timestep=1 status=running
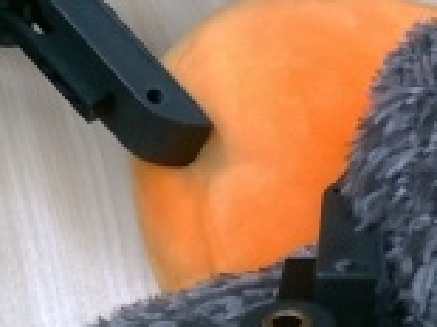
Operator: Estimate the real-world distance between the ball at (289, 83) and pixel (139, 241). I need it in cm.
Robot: 12.1 centimeters
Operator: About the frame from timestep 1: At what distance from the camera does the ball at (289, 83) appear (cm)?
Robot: 13.7 centimeters
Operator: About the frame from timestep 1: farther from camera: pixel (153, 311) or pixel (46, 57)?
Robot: pixel (46, 57)
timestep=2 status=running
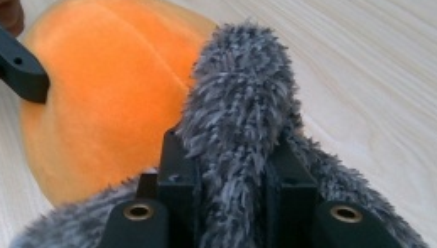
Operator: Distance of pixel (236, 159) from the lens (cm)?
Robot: 8.0 centimeters
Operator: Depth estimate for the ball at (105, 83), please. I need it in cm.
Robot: 11.0 centimeters
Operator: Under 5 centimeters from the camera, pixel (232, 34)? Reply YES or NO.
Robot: NO
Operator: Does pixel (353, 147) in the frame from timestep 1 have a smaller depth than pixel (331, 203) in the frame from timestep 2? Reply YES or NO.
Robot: NO
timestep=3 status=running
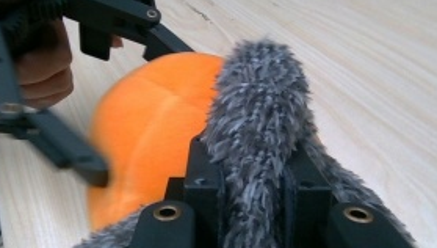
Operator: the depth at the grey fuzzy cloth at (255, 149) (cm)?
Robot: 8.1 centimeters
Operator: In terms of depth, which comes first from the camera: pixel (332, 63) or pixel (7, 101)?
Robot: pixel (7, 101)
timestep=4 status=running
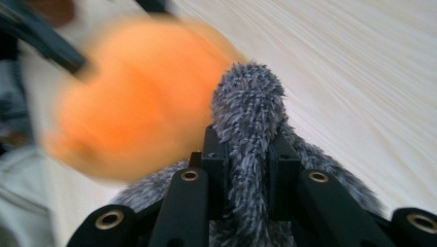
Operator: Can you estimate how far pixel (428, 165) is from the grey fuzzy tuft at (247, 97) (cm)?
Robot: 17.2 centimeters
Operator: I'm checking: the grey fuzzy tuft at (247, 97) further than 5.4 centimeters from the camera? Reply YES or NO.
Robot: YES
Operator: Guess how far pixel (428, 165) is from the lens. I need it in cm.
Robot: 16.8 centimeters
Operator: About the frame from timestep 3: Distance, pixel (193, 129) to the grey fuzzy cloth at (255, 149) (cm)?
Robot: 3.3 centimeters
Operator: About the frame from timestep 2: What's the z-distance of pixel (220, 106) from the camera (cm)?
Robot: 8.6 centimeters
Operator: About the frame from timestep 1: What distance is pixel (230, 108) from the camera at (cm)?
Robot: 14.3 centimeters
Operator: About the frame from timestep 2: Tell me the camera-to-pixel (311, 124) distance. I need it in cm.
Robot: 24.7 centimeters
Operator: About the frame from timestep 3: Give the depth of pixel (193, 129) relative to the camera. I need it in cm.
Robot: 10.9 centimeters
